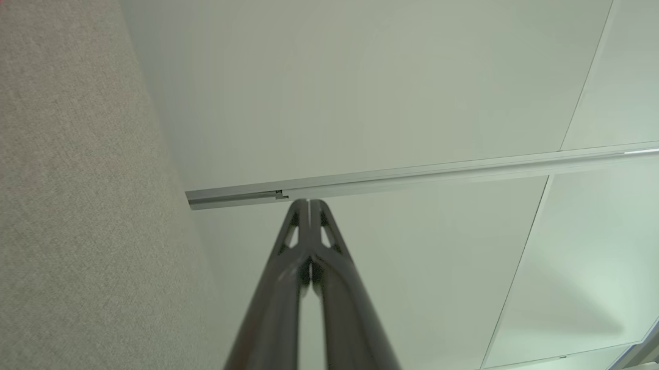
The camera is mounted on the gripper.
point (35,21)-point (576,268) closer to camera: Point (35,21)
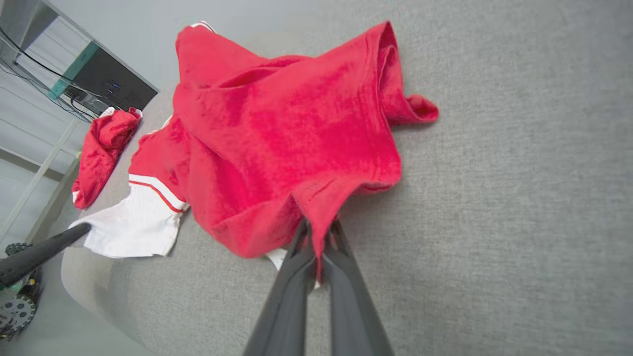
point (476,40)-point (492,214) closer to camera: Point (492,214)
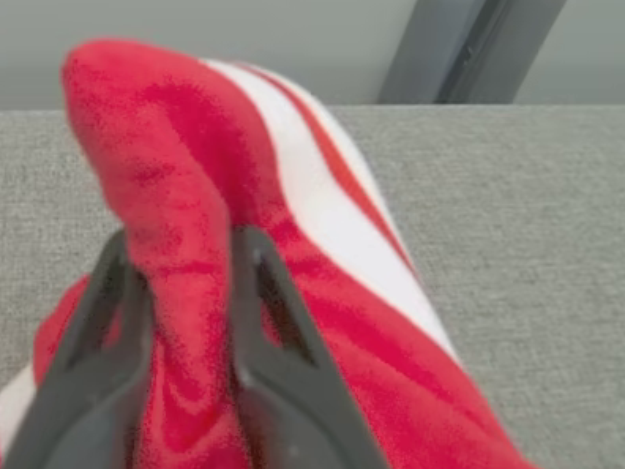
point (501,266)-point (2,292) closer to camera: Point (2,292)
